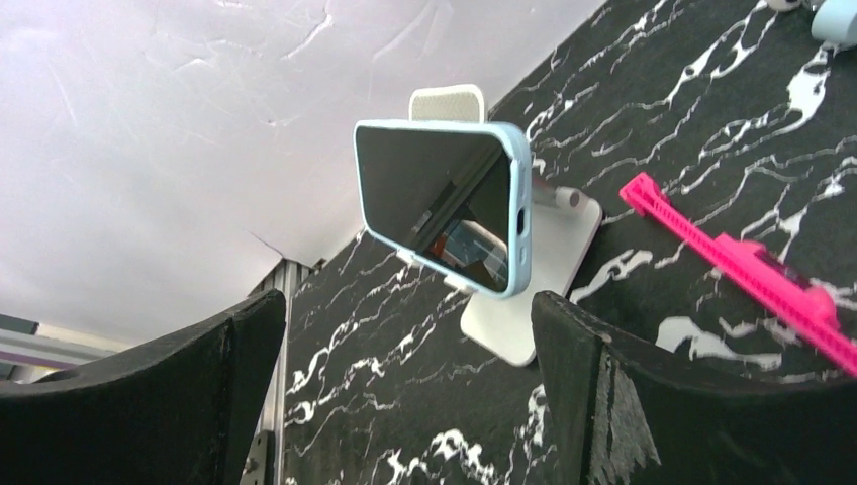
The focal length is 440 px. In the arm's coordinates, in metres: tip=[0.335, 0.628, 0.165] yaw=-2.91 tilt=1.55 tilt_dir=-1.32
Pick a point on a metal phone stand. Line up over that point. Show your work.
Metal phone stand: pixel (566, 212)
Where the gripper would land: (597, 394)
Gap right in the image: about 0.017 m, after correcting for the viewing angle (in raw pixels, the point is left of the landing spot)
Gap up in the image: about 0.106 m
Image right, in the arm's axes = (cos(yaw), sin(yaw)) = (cos(-2.91), sin(-2.91)) = (-0.973, -0.230)
Image up, in the arm's axes = (-sin(yaw), cos(yaw)) = (0.230, -0.973)
Move = gap right * image right + gap up * image up = 0.017 * (-0.973, -0.230) + 0.106 * (0.230, -0.973) = (0.008, -0.107) m
New position = tip + move = (0.335, 0.628) + (0.008, -0.107) = (0.343, 0.521) m
Distance to move = sqrt(0.008^2 + (-0.107)^2) = 0.107 m
Lined up already (within 0.02 m)? 0.107 >= 0.02, so no
